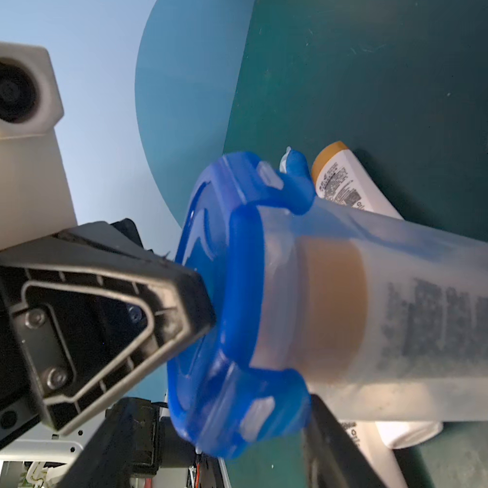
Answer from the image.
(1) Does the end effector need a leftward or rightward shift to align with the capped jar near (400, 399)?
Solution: right
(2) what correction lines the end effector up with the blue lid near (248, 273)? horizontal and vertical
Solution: right: 0.9 centimetres / up: 4.3 centimetres
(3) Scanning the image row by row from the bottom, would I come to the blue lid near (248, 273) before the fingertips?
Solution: no
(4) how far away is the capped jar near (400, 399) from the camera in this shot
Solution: around 10.7 centimetres
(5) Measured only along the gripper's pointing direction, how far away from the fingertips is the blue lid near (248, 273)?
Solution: around 0.6 centimetres
